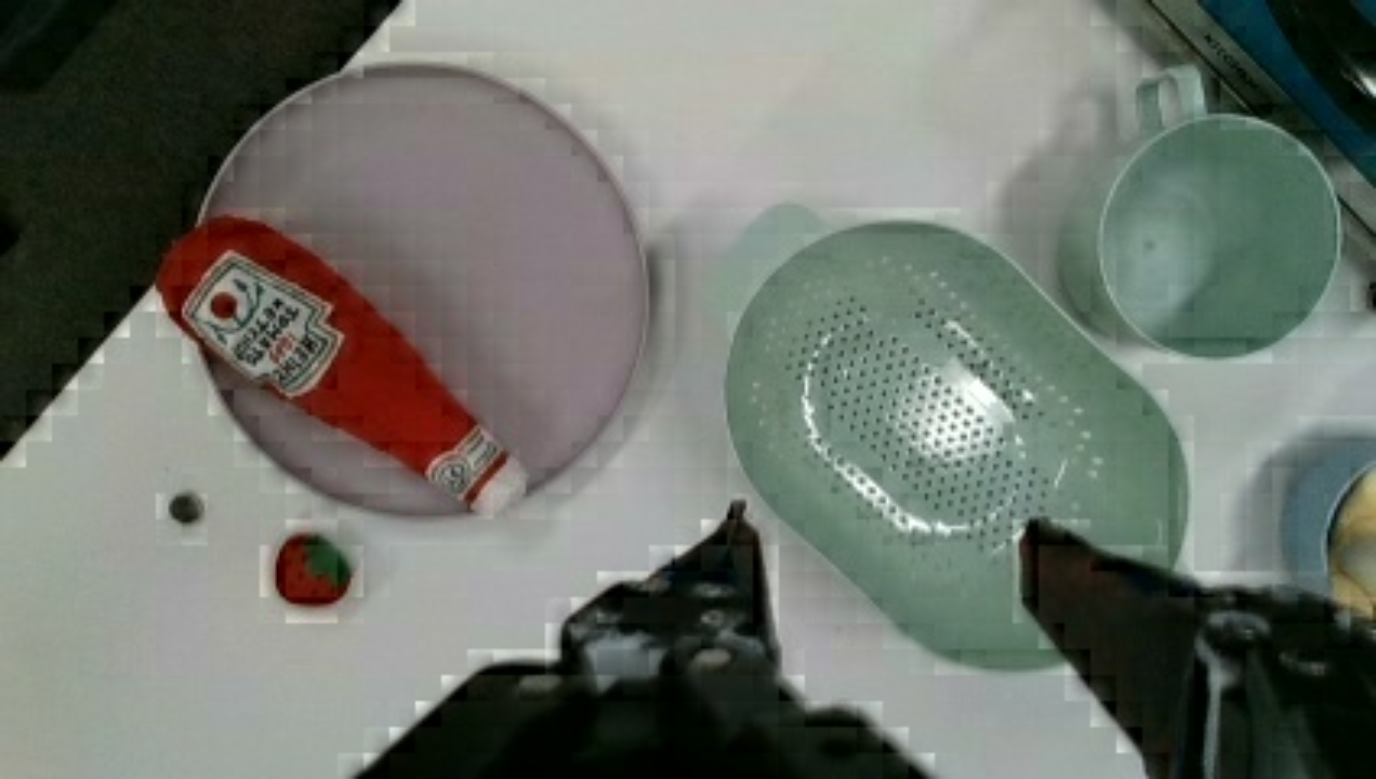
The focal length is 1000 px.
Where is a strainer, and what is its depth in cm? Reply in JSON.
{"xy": [949, 430], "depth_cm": 52.6}
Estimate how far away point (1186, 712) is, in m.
0.129
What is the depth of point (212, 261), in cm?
48.6
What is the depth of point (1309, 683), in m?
0.107
